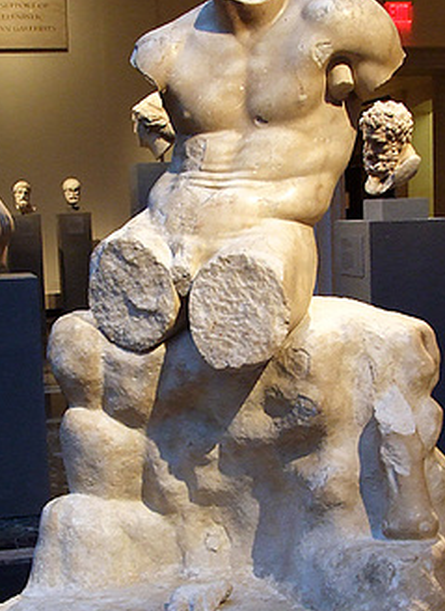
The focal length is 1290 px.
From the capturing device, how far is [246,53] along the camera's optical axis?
9.47ft

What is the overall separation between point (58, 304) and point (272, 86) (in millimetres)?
13588

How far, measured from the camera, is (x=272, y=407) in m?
2.72

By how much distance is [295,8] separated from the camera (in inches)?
114

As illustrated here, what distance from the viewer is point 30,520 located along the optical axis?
6.27 m

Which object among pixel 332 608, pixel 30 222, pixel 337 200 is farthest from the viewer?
pixel 30 222

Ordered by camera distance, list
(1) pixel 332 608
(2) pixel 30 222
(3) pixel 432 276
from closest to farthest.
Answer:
(1) pixel 332 608 < (3) pixel 432 276 < (2) pixel 30 222

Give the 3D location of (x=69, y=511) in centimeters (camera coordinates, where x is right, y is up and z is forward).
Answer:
(-34, -45, 282)

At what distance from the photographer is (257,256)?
8.65 ft

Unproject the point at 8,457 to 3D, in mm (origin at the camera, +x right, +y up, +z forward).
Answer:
(-1063, -753, 6341)

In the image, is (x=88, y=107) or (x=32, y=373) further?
(x=88, y=107)

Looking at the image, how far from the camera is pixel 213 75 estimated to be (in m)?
2.90

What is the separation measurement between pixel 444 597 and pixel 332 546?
0.82 feet

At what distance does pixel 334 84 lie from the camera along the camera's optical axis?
2888mm

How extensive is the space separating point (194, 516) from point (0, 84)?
14101mm

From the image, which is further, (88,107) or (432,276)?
(88,107)

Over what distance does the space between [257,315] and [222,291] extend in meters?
0.09

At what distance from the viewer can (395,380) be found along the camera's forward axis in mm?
2722

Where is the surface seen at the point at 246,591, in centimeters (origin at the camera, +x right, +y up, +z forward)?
(5, -61, 273)

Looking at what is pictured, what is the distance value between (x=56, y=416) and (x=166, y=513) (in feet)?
20.6

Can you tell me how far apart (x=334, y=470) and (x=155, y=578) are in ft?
1.55

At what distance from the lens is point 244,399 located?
2743mm

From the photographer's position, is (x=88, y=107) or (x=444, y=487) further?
(x=88, y=107)
